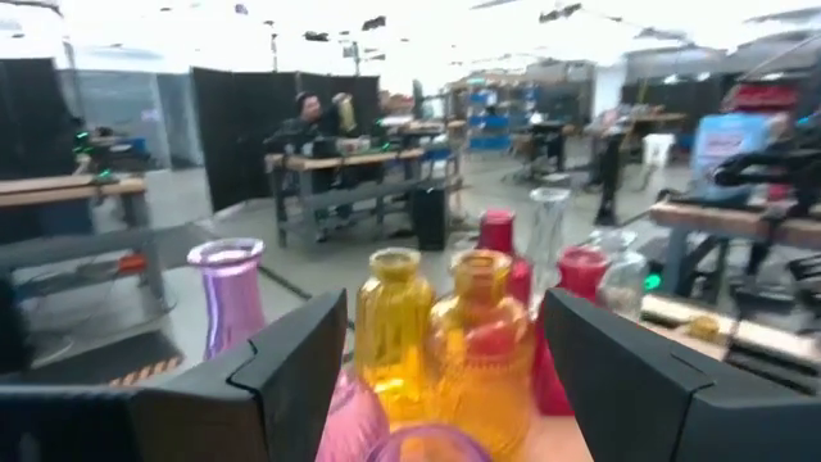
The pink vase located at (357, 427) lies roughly 7 centimeters from the fingertips.
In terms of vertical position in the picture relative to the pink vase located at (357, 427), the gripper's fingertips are further up.
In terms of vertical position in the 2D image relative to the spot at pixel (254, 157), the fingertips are further down.
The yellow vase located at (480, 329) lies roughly 12 centimeters from the fingertips.
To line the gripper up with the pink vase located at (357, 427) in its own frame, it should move 3 centimeters to the left and 6 centimeters down.
